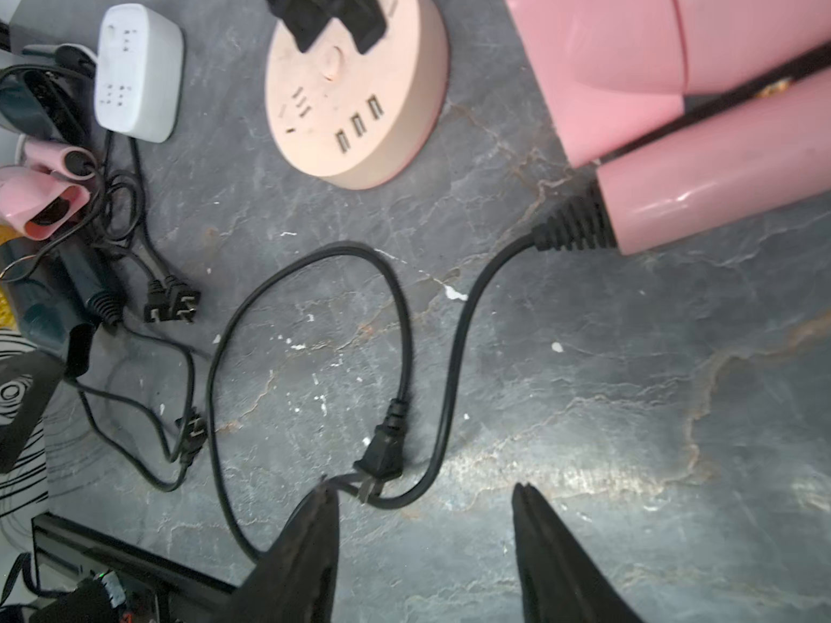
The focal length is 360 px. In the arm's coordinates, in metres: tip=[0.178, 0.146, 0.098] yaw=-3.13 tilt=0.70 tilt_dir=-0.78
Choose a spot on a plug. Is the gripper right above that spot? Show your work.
Plug: at (382, 453)
Where the gripper would land: (523, 415)
Offset right in the picture ≈ -0.069 m
Offset up in the picture ≈ -0.026 m
Picture right, in the arm's axes = (cos(yaw), sin(yaw)) = (cos(-3.13), sin(-3.13)) = (-1.000, -0.012)
Picture up, in the arm's axes = (-sin(yaw), cos(yaw)) = (0.012, -1.000)
Move = offset right · picture right + offset up · picture up = -0.069 · (-1.000, -0.012) + (-0.026) · (0.012, -1.000) = (0.069, 0.027) m
Target = tip + move = (0.178, 0.146) + (0.069, 0.027) = (0.247, 0.173) m
Length of the move = √(0.069² + 0.027²) = 0.074 m
Lined up (within 0.02 m)? 0.074 ≥ 0.02, so no
